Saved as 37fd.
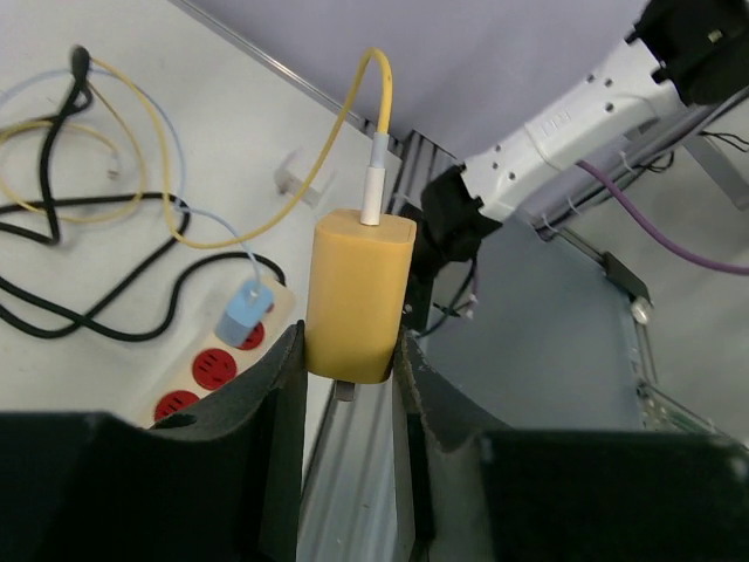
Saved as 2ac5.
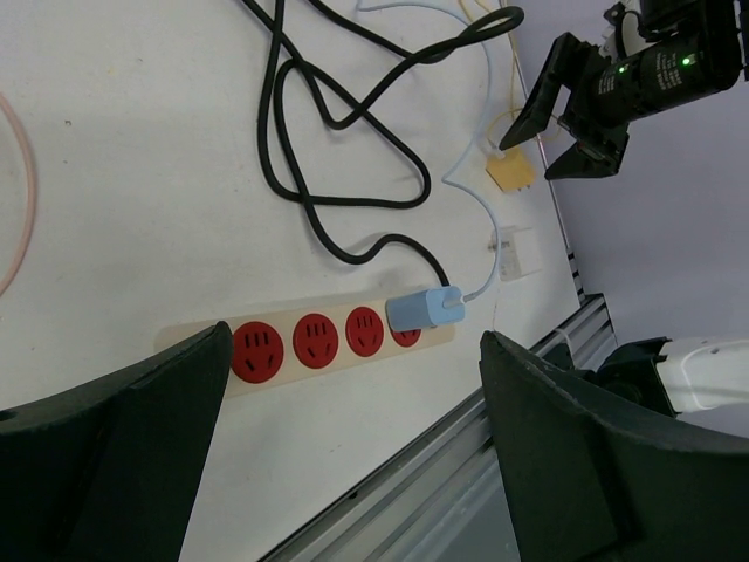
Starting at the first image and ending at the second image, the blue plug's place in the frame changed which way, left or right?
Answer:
right
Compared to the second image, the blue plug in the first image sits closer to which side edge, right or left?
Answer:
left
